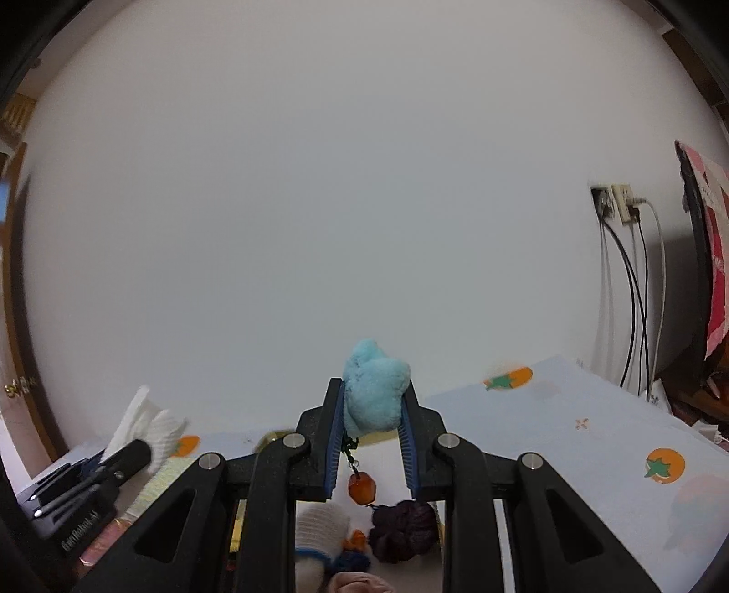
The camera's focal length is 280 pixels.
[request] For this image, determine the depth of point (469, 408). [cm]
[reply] 36.0cm
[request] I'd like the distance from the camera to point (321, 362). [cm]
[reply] 42.5cm
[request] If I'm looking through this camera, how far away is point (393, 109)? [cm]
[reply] 35.8cm
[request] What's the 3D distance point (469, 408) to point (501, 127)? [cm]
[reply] 46.2cm
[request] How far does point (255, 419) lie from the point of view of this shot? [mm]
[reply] 443mm
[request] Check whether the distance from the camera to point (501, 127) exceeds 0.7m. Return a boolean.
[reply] false
